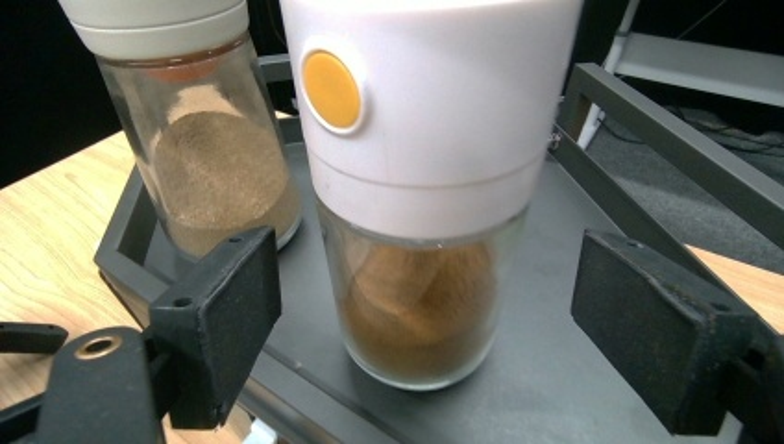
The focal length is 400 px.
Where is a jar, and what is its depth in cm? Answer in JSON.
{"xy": [172, 47], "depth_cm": 14.3}
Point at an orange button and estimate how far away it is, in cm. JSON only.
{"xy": [330, 84], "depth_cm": 8.3}
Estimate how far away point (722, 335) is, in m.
0.06
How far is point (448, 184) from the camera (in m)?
0.09
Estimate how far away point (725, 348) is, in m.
0.06
